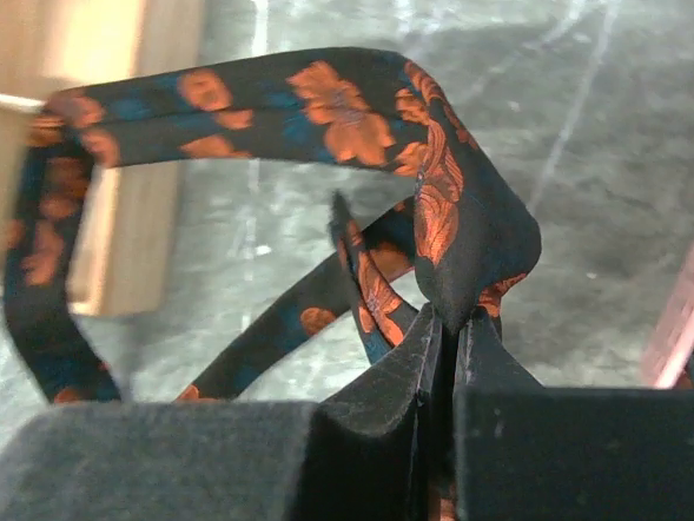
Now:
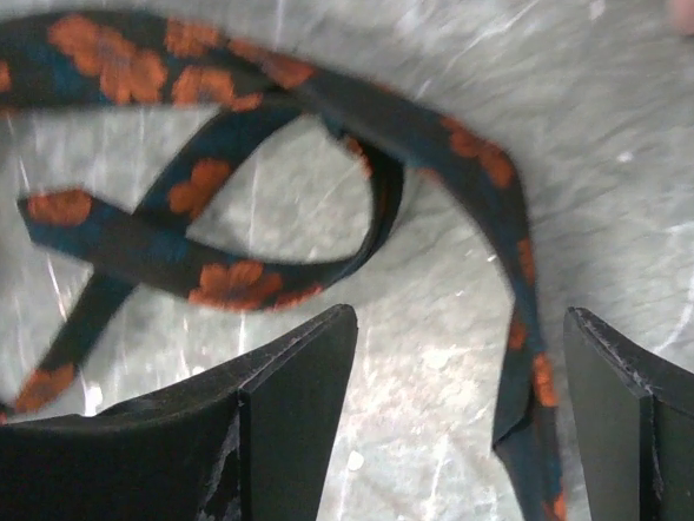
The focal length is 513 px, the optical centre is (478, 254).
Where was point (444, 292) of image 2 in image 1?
hidden
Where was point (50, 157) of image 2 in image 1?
[286, 221]
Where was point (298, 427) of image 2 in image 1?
on the gripper
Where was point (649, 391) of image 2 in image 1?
on the gripper
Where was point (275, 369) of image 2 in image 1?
on the gripper
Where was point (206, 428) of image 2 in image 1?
on the gripper
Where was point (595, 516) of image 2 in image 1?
on the gripper
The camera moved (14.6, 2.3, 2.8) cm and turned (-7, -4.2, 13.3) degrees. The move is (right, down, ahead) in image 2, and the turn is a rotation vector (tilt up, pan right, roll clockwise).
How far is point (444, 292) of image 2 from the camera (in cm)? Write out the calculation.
Same point in image 1: hidden, so can't triangulate
Depth by eye ≈ 26.1 cm
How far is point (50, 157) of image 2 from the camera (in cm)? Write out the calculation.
Same point in image 1: (286, 221)
Lens distortion: small
With the camera's turn undone = (286, 221) rotated by (7, 4.2, -13.3) degrees = (316, 200)
Parallax in x = 316 − 50 = 266 px
Pixels from centre = 316 − 478 = -162 px
Depth = (focal length × move right − pixels from centre × move ahead) / parallax = (513 × 14.6 − (-162) × 2.8) / 266 = (7489.8 − (-453.6)) / 266 = 7943.4 / 266 = 29.9 cm
